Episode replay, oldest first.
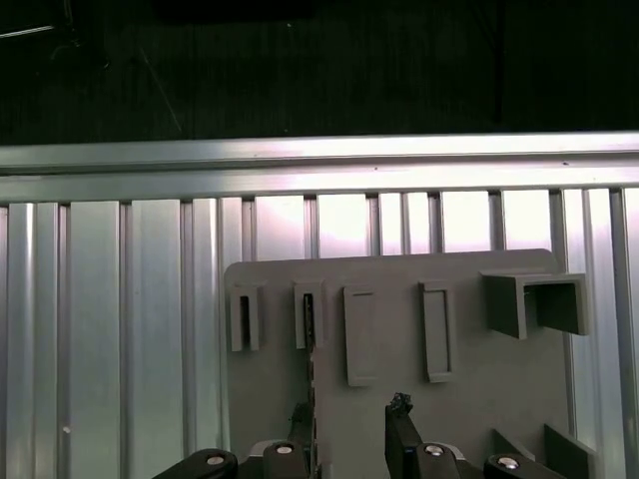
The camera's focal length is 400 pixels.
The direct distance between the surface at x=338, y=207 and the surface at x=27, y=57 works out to 117 centimetres.
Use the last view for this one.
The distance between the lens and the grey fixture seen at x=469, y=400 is 24 centimetres.
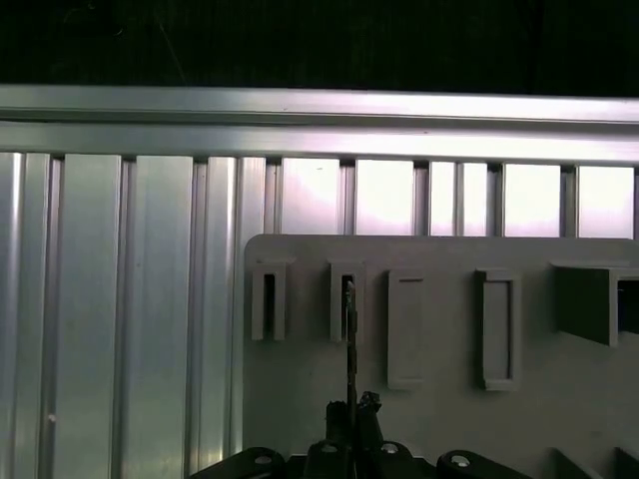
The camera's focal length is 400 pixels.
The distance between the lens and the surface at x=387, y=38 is 96 centimetres.
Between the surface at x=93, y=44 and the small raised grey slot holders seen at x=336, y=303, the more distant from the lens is the surface at x=93, y=44.
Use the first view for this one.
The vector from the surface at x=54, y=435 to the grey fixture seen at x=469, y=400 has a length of 26 centimetres.
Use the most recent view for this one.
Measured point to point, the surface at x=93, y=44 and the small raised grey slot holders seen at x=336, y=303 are 110 centimetres apart.
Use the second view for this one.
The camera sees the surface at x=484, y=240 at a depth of 20 centimetres.
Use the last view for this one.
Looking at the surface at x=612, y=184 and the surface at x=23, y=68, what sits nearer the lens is the surface at x=612, y=184.
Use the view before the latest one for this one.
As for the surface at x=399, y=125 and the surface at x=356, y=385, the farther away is the surface at x=399, y=125.
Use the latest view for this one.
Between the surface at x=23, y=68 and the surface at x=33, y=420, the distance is 109 centimetres.
